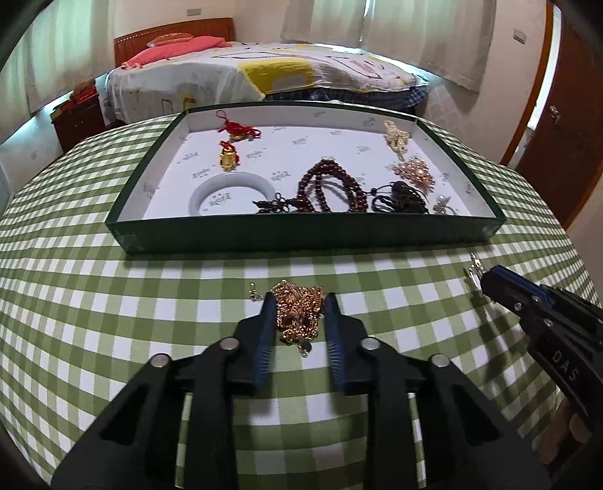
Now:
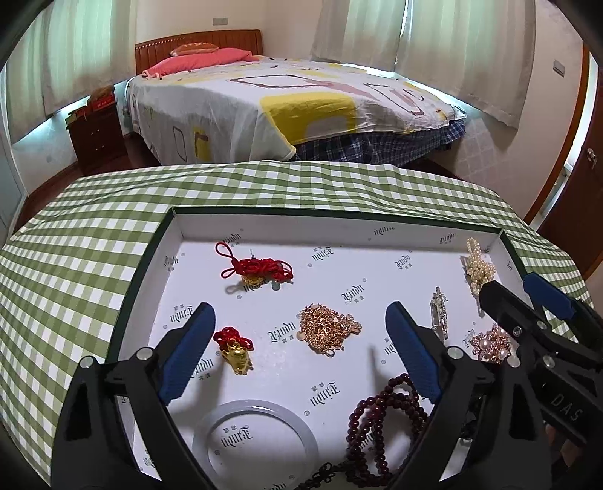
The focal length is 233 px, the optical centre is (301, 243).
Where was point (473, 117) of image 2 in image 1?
[436, 84]
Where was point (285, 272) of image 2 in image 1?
[256, 133]
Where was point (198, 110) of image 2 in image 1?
[188, 79]
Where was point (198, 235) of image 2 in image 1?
[201, 126]
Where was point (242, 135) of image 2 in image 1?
[225, 88]
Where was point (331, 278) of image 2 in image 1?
[285, 136]
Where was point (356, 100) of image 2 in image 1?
[312, 63]
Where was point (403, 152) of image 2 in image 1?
hidden
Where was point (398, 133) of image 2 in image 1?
[355, 92]
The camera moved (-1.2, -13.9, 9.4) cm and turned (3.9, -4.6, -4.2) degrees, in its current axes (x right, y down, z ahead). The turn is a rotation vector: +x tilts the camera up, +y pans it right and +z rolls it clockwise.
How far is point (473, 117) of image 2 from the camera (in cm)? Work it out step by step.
In image 1: (436, 84)
Lens distortion: too large to triangulate
Depth ≈ 101.7 cm
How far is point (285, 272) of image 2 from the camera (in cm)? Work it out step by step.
In image 1: (256, 133)
Lens distortion: too large to triangulate
Depth ≈ 17.2 cm
